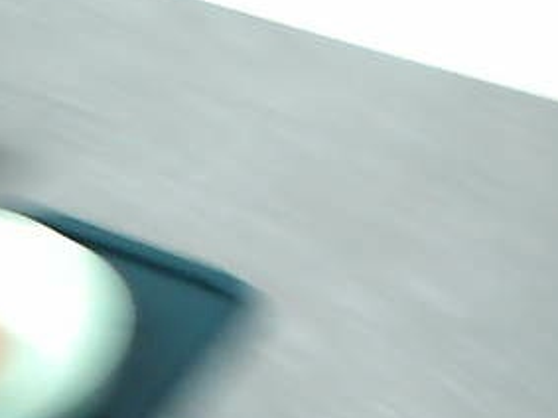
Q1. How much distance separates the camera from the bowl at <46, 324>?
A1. Approx. 14.4in.

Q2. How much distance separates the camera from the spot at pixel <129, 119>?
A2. Approx. 23.2in.

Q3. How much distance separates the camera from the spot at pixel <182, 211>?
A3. Approx. 20.1in.

